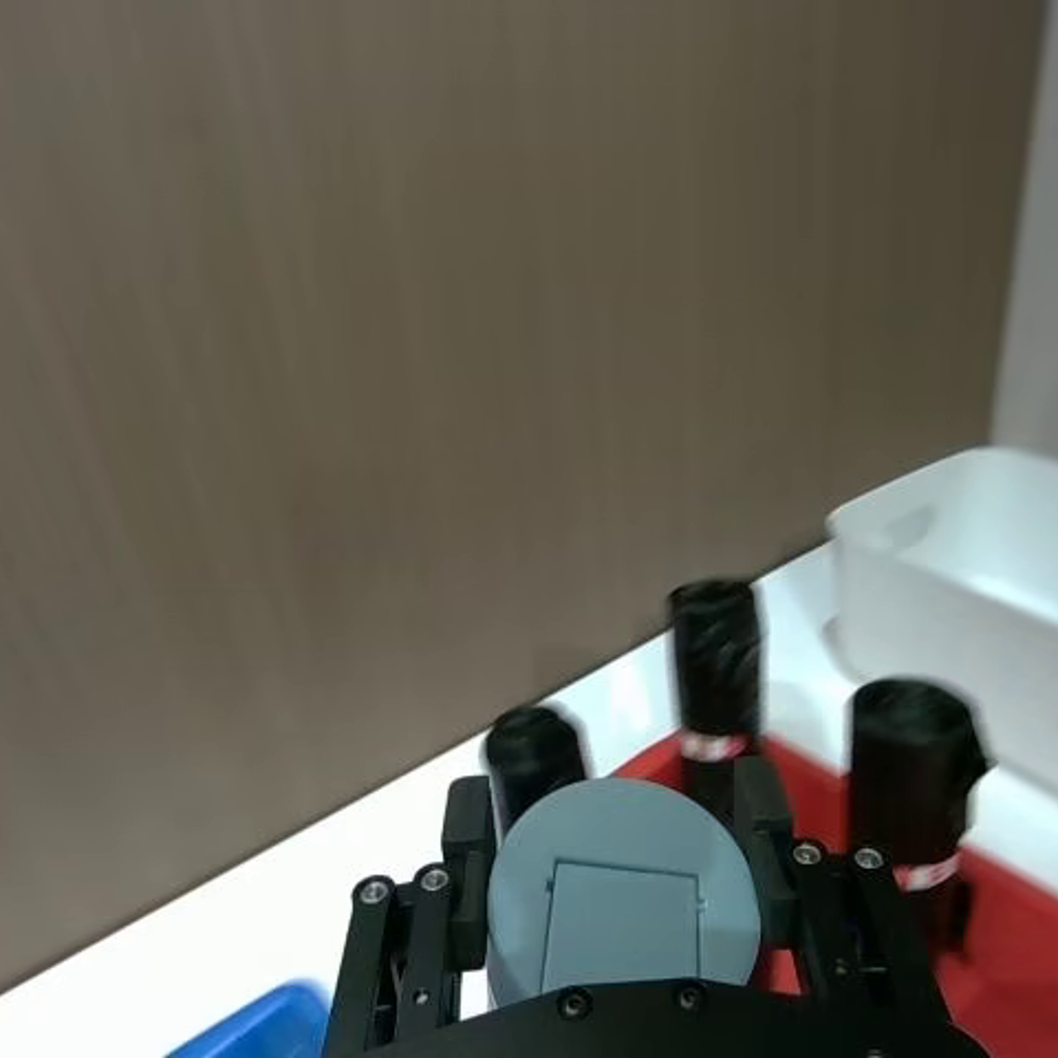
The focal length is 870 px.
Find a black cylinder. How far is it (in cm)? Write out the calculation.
Position in the image: (915, 748)
Endpoints: (850, 813), (969, 818)
Span in pixels = √((969 - 850)² + (818 - 813)²) = 119 px
Actual span ≈ 4.5 cm
Depth = focal length × actual span / span in pixels = 870 × 4.5 / 119 = 32.9 cm
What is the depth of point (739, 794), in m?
0.175
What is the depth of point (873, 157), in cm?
67.6
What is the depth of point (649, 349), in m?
0.591
